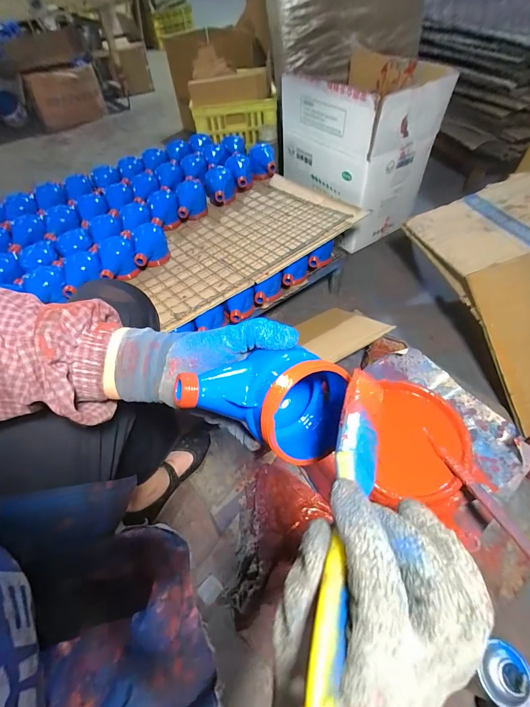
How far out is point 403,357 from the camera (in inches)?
23.14

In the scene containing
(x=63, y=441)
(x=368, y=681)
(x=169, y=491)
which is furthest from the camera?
(x=169, y=491)

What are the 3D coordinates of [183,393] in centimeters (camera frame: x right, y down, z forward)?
(-5.8, 2.9, 23.2)

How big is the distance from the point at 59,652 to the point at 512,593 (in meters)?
0.705

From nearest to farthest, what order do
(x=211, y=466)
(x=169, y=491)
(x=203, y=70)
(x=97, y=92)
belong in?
1. (x=169, y=491)
2. (x=211, y=466)
3. (x=203, y=70)
4. (x=97, y=92)

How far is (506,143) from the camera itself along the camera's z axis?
1153 millimetres

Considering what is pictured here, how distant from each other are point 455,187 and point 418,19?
56.1 cm

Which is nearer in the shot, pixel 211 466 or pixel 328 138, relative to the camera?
pixel 211 466

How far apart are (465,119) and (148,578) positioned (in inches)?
61.43

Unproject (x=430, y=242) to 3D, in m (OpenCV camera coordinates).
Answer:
(0.414, -0.277, 0.837)

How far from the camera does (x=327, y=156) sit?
3.420 ft

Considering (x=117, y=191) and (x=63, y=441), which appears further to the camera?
(x=117, y=191)

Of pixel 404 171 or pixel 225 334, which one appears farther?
pixel 404 171

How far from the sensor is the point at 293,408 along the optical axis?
294 mm

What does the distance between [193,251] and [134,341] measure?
639 mm

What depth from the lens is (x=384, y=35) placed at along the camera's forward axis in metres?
1.172

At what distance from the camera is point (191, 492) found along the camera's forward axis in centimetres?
69.2

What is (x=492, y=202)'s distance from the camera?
0.874 meters

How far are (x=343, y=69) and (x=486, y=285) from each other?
98.2cm

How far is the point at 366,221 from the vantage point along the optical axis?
110.3 cm

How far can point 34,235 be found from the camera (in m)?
0.861

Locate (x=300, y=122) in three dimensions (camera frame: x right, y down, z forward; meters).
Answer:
(0.110, -0.723, 1.054)

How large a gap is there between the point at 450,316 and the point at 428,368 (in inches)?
20.57
